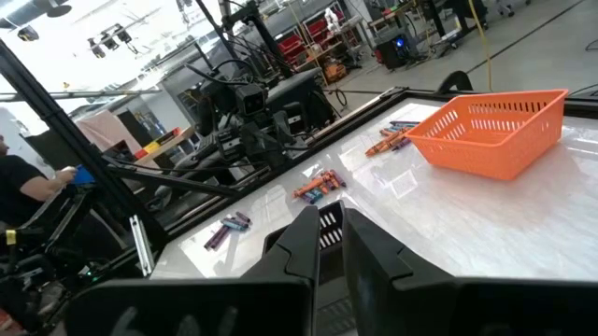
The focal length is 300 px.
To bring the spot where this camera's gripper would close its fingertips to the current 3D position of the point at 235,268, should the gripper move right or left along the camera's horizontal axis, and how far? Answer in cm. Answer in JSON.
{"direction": "left", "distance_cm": 10.8}

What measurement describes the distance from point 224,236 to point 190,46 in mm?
3894

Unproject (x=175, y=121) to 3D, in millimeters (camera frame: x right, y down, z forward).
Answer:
(-1603, -614, 3862)

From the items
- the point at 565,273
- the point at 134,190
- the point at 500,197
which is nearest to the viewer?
the point at 565,273

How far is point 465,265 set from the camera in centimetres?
26.3

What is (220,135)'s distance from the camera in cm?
58.1

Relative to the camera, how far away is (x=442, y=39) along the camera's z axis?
365.9cm

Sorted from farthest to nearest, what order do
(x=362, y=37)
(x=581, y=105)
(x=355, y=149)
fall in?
(x=362, y=37)
(x=355, y=149)
(x=581, y=105)

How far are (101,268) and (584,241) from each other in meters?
0.915

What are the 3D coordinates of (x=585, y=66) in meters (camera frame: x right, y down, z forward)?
(1.747, -0.633, 1.841)

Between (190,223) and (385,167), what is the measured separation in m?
0.487

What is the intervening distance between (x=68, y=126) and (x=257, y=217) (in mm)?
463

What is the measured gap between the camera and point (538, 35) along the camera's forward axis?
2655mm

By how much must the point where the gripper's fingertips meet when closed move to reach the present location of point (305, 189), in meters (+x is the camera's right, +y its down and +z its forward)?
(-0.002, 0.018, 0.441)

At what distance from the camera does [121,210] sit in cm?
71.9

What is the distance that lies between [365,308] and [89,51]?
4447mm

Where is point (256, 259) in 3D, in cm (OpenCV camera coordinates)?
(-6.5, 13.3, 44.7)

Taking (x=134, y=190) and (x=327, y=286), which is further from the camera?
(x=134, y=190)

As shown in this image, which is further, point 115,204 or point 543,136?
point 115,204

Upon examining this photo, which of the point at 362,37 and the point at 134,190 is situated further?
the point at 362,37

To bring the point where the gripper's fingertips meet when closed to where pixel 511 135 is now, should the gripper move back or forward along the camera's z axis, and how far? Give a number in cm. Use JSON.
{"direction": "forward", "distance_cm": 17.7}

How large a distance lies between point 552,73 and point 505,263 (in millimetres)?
2389

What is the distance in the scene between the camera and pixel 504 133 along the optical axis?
0.390 metres

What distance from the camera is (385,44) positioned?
3.685m

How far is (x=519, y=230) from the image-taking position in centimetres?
26.5

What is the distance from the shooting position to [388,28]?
3898mm

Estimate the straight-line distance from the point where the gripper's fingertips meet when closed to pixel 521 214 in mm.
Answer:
259
